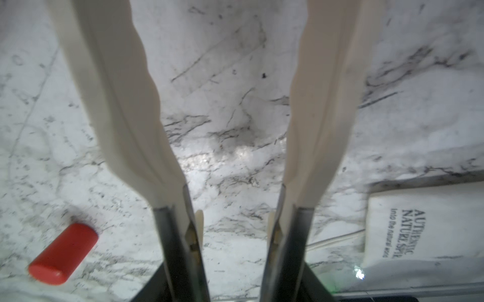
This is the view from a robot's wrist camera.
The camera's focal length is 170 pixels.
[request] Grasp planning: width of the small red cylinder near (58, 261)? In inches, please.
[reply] Approximately 1.1 in.
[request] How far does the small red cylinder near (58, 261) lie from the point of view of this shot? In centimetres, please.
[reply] Approximately 13.9 cm.
